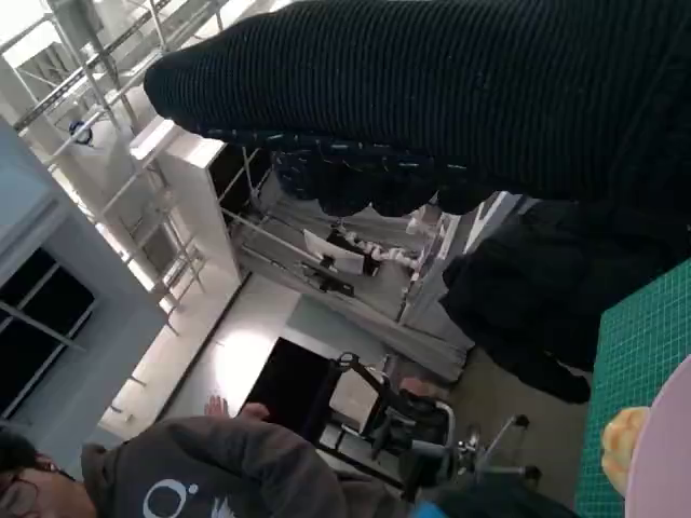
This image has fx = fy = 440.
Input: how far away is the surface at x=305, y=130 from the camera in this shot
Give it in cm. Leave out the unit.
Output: 8.9
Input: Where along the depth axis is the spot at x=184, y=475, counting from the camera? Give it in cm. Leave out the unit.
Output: 67.2
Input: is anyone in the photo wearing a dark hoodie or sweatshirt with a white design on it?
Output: yes, at the bottom left
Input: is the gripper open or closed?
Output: i can't tell, since no clear pair of jaws shows, just a dark ribbed shape across the top.
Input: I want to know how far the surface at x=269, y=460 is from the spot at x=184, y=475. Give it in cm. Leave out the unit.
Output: 13.7
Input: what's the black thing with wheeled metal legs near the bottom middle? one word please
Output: chair
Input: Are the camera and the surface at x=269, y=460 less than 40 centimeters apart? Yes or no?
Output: no
